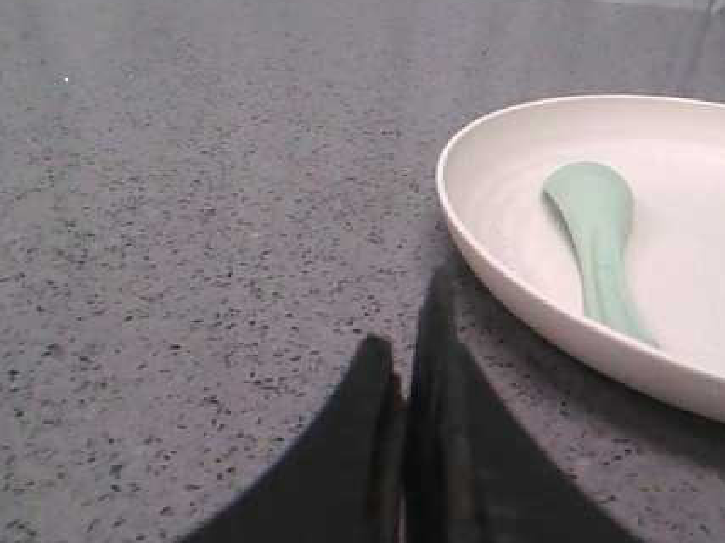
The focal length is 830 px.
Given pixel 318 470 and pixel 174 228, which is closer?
pixel 318 470

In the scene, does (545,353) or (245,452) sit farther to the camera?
(545,353)

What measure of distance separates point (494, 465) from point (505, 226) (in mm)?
243

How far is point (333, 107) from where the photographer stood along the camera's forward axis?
1.447ft

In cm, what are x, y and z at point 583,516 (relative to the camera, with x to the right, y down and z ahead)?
(2.0, 2.2, 7.6)

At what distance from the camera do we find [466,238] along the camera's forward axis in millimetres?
255

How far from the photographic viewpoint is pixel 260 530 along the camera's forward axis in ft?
0.236

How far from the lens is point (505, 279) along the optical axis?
242 millimetres

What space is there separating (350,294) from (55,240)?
10.8 cm

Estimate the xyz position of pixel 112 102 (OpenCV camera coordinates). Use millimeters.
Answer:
(-125, -85, 425)

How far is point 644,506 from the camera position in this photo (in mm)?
206

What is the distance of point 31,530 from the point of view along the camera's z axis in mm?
195

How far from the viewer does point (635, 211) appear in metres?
0.343

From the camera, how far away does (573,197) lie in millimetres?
322

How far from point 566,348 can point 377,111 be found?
23.2 cm

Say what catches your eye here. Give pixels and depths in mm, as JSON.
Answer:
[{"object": "grey-green spoon", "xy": [605, 238], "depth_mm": 302}]

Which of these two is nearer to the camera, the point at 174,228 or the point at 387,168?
the point at 174,228

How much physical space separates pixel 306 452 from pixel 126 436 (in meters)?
0.145
